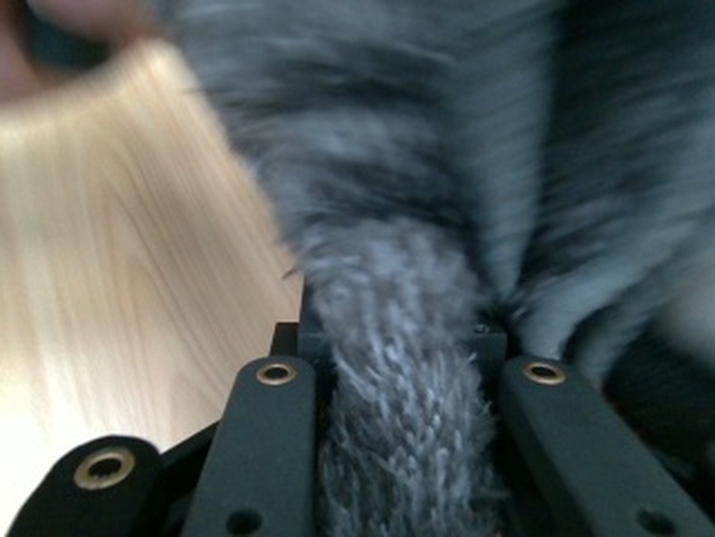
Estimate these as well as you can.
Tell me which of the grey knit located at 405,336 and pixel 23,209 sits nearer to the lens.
grey knit located at 405,336
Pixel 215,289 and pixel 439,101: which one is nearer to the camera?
pixel 439,101
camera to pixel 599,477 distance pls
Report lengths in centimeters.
5.4
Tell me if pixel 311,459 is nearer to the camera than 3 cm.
no
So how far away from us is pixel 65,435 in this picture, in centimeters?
17.0
